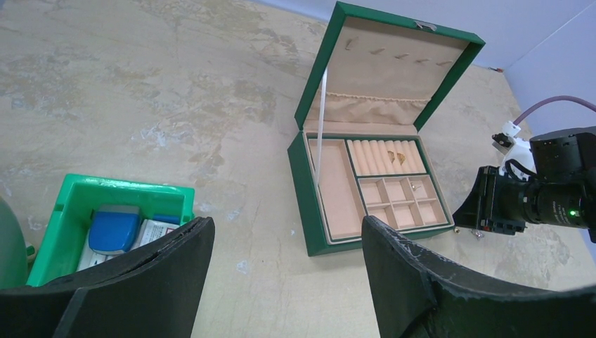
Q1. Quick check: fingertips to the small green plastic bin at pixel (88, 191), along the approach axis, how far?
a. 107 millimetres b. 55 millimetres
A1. a

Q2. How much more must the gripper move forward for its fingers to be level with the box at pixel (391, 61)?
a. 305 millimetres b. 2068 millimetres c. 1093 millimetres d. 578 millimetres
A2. a

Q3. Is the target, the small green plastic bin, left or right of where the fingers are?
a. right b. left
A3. b

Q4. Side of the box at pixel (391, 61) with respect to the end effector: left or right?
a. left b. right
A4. b

